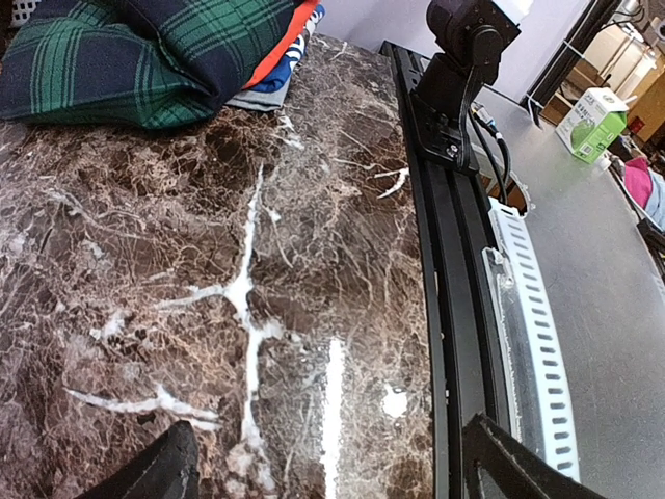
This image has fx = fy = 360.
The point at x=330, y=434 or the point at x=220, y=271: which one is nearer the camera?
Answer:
point at x=330, y=434
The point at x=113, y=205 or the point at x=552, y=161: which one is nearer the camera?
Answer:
point at x=113, y=205
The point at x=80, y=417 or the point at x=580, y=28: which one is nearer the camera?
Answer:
point at x=80, y=417
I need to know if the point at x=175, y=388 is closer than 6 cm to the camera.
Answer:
No
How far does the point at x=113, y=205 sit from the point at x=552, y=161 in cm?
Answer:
54
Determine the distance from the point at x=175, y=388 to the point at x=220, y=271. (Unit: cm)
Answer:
7
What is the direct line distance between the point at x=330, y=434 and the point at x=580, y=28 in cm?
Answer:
67
